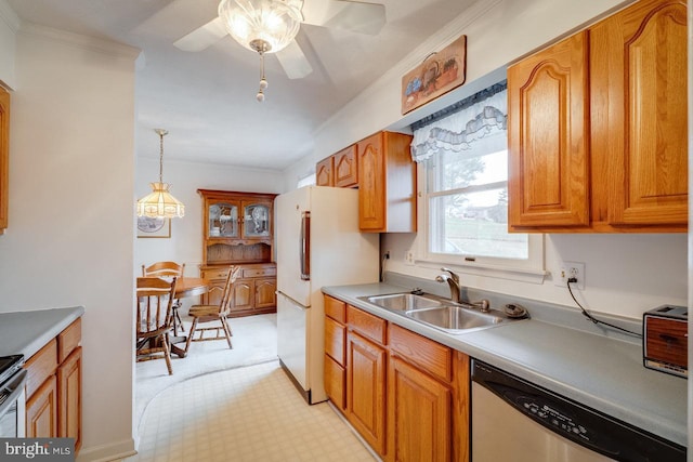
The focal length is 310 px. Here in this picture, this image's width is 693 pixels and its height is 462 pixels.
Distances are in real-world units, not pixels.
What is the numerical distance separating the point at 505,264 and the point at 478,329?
1.74ft

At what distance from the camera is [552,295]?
1473 millimetres

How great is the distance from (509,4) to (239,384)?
3.16m

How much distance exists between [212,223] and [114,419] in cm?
337

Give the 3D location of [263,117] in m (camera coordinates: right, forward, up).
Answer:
(-0.79, 2.93, 1.09)

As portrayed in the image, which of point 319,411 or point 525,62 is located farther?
point 319,411

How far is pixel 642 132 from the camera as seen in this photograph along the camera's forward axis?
97 cm

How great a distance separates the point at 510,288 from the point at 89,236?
7.85 ft

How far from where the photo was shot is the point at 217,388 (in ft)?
8.46

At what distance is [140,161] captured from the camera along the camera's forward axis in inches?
177

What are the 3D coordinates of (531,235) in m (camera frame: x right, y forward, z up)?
(0.96, 1.59, -0.02)

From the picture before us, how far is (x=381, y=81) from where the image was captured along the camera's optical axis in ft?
7.22

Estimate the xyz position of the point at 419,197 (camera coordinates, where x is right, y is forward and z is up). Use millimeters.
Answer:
(567, 2371, 260)

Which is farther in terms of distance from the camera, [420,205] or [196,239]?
[196,239]

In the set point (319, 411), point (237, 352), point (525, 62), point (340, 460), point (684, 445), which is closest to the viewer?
point (684, 445)

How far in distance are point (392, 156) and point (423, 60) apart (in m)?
0.66

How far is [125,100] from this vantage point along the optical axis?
5.97 ft

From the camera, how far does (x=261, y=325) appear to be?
4336 millimetres

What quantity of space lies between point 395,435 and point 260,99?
1784 mm

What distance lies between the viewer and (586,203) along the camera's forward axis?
1.11 meters

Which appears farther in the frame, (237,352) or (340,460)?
(237,352)

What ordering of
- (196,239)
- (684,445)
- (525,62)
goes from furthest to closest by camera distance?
(196,239) → (525,62) → (684,445)

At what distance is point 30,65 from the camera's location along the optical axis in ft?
5.45
